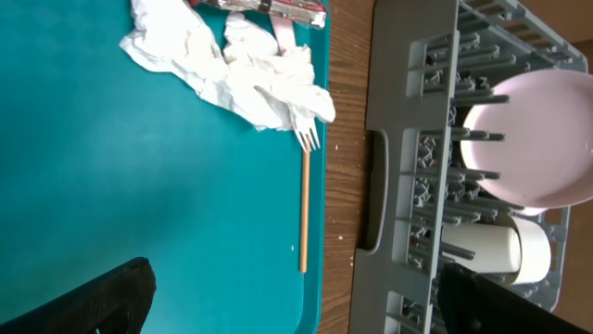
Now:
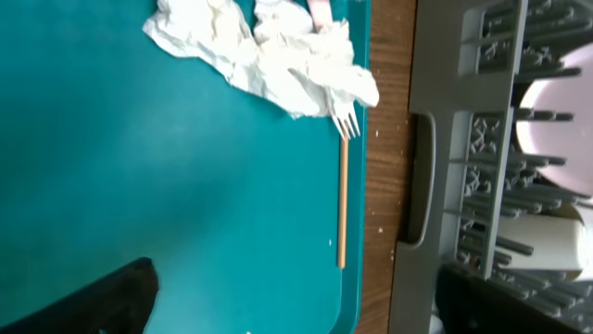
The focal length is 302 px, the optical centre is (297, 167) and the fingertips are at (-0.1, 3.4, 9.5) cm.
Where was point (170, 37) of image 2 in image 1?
[146, 53]
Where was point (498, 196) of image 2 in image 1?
[439, 204]
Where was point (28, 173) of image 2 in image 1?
out of view
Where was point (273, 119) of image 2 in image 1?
[240, 131]
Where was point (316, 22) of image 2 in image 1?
[281, 46]
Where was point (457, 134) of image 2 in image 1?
[406, 149]
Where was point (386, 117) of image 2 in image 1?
[345, 133]
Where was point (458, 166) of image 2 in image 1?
[407, 178]
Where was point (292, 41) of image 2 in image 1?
[258, 61]
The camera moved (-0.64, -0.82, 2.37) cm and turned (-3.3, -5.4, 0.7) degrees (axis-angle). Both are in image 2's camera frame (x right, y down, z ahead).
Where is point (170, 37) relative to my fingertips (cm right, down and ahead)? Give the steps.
Same point in image 1: (146, 53)
Lens distortion: small
Without the rotation = (146, 53) rotated by (3.3, 5.4, -0.7) degrees = (176, 40)
Parallax in x = 176 - 170 = 6 px, too small to triangulate
Depth ≈ 19.9 cm
Right of the camera = (x - centre x) × depth / focal length = (170 - 297) × 19.9 / 302 = -8.4 cm
Down from the camera = (y - centre y) × depth / focal length = (37 - 167) × 19.9 / 302 = -8.6 cm
Offset = (right, down, depth) - fingertips = (-8.4, -8.6, 19.9) - (-0.1, 3.4, 9.5) = (-8.3, -12.0, 10.4) cm
Between the fingers? no
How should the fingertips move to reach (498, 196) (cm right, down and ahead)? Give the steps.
Same point in image 1: (439, 204)
Lens distortion: small
Without the rotation = (439, 204) rotated by (3.3, 5.4, -0.7) degrees = (475, 186)
Parallax in x = 475 - 498 = -23 px
Pixels from centre = 475 - 297 = 178 px
Depth = (focal length × move right - pixels from centre × move ahead) / parallax = (302 × (-0.64) - 178 × 2.37) / (-23) = (-193.28 - 421.86) / (-23) = -615.14 / (-23) = 26.7 cm
Right of the camera = (x - centre x) × depth / focal length = (498 - 297) × 26.7 / 302 = 17.8 cm
Down from the camera = (y - centre y) × depth / focal length = (196 - 167) × 26.7 / 302 = 2.6 cm
Offset = (right, down, depth) - fingertips = (17.8, 2.6, 26.7) - (-0.1, 3.4, 9.5) = (17.9, -0.8, 17.2) cm
Between the fingers? no
